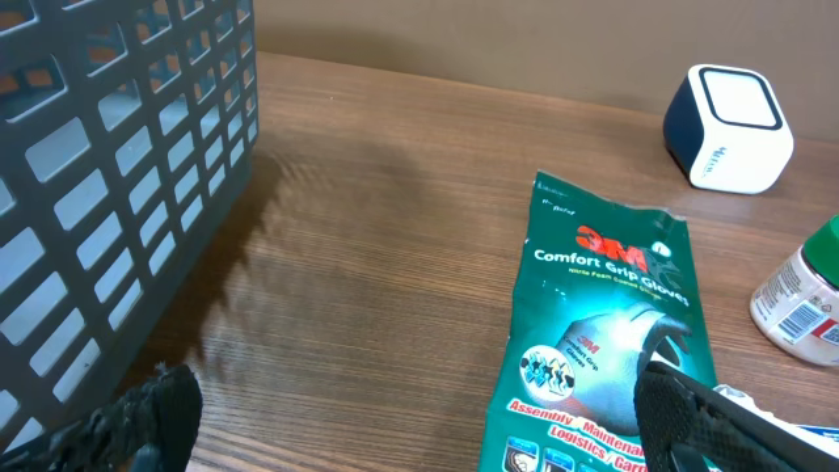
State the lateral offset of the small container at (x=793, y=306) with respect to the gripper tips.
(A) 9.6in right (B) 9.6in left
(A) 9.6in right

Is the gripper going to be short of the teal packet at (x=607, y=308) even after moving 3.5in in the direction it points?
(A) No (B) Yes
(B) Yes

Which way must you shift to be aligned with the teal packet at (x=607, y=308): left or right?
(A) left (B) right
(B) right

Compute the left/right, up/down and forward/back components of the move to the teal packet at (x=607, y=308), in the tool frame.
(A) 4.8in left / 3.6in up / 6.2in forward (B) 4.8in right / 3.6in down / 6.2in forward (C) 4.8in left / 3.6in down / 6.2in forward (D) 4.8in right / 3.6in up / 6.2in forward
(B) 4.8in right / 3.6in down / 6.2in forward

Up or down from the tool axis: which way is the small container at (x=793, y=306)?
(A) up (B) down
(B) down

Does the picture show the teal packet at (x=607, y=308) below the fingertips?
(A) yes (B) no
(B) no

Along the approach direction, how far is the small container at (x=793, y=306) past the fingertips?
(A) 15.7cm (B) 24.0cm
(A) 15.7cm

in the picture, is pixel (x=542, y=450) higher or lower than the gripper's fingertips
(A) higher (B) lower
(B) lower

